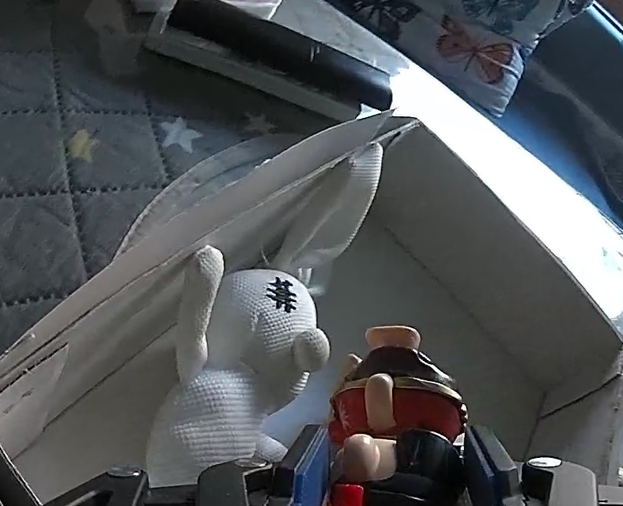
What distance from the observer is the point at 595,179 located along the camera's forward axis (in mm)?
1592

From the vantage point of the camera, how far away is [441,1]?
1.40 metres

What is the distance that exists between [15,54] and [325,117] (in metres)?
0.21

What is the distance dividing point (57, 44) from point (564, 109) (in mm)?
1692

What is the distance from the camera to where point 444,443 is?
148 mm

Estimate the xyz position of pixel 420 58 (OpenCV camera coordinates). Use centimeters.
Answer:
(26.5, -49.8, 140.0)

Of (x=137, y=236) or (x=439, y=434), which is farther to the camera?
(x=137, y=236)

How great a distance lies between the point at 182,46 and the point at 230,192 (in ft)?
0.60

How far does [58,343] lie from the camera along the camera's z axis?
0.14 m

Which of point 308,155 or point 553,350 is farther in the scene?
point 553,350

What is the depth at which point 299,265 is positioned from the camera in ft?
0.80

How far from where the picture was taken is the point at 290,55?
362mm

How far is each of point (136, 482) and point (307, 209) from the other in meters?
0.16

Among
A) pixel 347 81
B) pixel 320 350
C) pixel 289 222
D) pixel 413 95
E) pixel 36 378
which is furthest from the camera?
pixel 413 95

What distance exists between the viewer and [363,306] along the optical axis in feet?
0.99

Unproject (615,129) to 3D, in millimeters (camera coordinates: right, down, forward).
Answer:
(983, -429, 1693)

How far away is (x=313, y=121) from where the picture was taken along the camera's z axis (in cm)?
38.6

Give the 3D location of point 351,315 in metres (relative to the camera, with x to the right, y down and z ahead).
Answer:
(0.020, 0.032, 0.292)

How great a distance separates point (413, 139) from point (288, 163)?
0.376 ft

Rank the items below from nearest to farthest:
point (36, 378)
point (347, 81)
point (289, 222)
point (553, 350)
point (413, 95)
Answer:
point (36, 378), point (289, 222), point (553, 350), point (347, 81), point (413, 95)

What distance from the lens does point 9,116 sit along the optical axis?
0.26 m

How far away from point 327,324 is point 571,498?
201 millimetres

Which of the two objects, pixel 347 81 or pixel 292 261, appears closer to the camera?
pixel 292 261
